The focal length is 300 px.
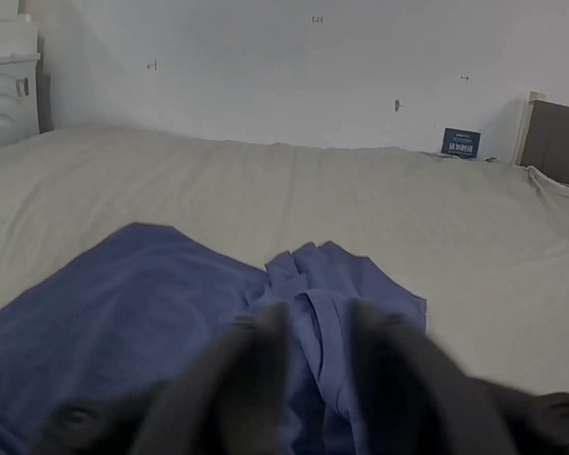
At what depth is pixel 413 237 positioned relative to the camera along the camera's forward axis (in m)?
0.480

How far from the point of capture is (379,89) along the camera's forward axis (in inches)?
38.05

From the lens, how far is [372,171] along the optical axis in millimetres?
771

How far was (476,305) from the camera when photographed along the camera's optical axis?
0.333m

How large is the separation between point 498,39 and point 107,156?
1467 millimetres

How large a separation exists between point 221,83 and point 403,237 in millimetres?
880

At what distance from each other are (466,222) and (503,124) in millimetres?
831

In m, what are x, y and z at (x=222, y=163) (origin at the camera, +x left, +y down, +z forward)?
(0.167, -0.166, 0.765)

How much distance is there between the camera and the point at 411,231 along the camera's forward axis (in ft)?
1.630

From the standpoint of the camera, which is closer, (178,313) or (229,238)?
(178,313)

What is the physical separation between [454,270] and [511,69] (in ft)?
3.523

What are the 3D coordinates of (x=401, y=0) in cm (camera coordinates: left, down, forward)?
(-40.9, -81.0, 79.1)

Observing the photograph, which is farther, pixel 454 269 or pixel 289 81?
pixel 289 81

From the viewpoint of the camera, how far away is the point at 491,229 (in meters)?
0.495

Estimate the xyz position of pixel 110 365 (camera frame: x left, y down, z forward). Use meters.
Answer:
(0.171, 0.140, 0.245)

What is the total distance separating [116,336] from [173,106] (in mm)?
1010

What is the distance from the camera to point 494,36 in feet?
2.615

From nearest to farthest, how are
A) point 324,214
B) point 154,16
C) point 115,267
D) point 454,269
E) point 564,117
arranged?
point 115,267
point 454,269
point 324,214
point 564,117
point 154,16

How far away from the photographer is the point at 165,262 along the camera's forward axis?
15.19 inches

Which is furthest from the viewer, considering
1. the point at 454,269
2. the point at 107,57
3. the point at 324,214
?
the point at 107,57

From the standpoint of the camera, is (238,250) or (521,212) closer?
(238,250)

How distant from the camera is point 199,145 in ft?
2.972

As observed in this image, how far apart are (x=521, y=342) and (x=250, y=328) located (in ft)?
1.187
